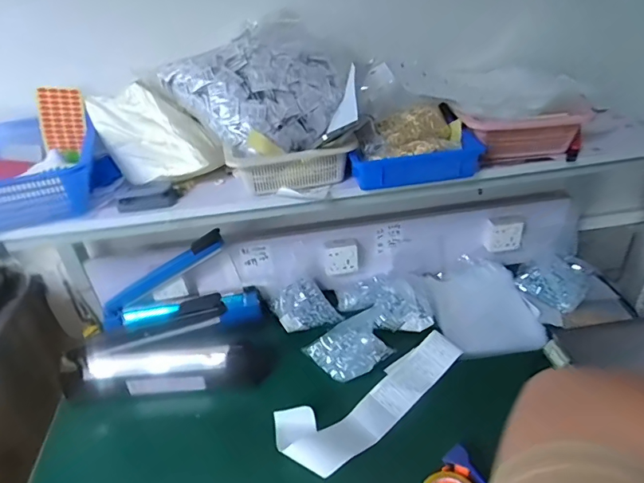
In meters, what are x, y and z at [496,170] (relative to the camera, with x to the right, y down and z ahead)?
(0.325, -0.133, 0.844)

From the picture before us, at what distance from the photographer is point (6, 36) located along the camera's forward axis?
1.495m

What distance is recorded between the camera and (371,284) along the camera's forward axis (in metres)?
1.211

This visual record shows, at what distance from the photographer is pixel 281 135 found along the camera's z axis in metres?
0.822

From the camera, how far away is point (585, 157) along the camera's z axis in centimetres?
88.4

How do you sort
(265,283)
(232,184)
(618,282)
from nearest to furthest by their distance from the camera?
(232,184)
(265,283)
(618,282)

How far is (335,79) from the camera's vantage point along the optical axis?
2.932 ft

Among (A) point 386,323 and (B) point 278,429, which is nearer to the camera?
(B) point 278,429

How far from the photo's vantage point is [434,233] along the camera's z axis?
3.891 ft

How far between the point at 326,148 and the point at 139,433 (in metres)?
0.720

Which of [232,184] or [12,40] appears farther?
[12,40]

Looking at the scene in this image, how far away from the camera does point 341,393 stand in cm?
97.3

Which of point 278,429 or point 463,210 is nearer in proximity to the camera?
point 278,429

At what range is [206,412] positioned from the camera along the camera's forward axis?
971mm

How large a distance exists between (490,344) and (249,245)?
2.223ft

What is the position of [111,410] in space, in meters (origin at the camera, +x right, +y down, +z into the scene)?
(-0.469, 0.377, 1.010)

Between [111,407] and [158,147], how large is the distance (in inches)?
23.39

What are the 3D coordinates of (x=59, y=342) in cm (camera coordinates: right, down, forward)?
(-69.9, 26.8, 120.3)

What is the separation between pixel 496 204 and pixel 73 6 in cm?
149.5

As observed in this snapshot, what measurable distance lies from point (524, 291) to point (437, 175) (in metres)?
0.538

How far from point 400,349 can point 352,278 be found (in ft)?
0.828

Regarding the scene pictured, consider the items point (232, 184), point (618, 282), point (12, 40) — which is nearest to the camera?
point (232, 184)

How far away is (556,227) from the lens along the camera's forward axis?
1.147 m
